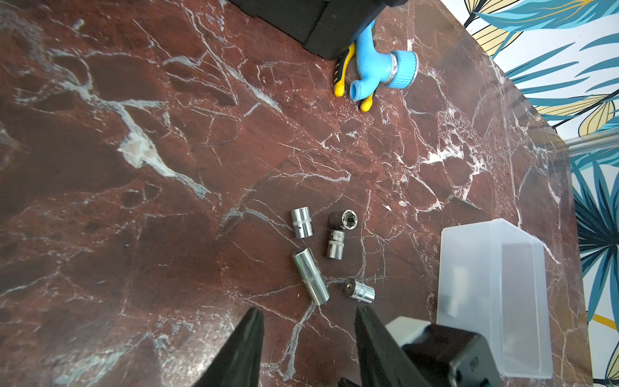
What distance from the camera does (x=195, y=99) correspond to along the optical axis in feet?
0.601

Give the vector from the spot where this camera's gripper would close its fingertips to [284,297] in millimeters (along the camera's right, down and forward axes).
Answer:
(-21, 36, 97)

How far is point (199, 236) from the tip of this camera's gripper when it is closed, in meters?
0.114

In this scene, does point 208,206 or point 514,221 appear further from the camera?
point 514,221

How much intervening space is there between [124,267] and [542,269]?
0.441 meters

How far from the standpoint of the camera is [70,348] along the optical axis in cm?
12.9

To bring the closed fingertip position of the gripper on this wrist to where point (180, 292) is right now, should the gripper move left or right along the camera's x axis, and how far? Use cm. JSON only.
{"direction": "left", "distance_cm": 9.4}

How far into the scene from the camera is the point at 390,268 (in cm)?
25.2

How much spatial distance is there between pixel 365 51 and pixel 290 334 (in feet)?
0.921

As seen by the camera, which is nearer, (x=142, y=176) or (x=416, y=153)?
(x=142, y=176)

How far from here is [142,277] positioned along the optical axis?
150mm

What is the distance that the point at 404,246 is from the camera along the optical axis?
10.55 inches

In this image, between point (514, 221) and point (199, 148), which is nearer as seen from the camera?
point (199, 148)

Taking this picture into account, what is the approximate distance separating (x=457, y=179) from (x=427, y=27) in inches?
9.79

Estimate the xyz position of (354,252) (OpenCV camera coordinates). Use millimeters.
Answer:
(50, 60, 233)

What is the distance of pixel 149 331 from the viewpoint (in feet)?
0.483

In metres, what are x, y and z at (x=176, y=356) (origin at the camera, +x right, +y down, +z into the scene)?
(-0.093, 0.107, 0.152)

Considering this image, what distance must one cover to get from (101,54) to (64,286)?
0.151 meters

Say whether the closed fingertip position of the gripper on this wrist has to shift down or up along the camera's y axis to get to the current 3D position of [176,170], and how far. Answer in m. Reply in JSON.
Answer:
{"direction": "up", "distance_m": 0.067}

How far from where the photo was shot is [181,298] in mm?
158

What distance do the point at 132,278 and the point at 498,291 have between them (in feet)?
1.069

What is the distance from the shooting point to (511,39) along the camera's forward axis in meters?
0.463

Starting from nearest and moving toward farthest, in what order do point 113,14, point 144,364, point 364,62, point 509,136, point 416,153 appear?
point 144,364 < point 113,14 < point 364,62 < point 416,153 < point 509,136

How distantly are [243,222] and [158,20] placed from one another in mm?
172

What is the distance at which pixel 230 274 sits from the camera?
0.175m

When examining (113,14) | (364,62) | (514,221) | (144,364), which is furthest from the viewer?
(514,221)

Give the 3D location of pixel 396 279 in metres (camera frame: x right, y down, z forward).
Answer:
(0.104, 0.095, 0.254)
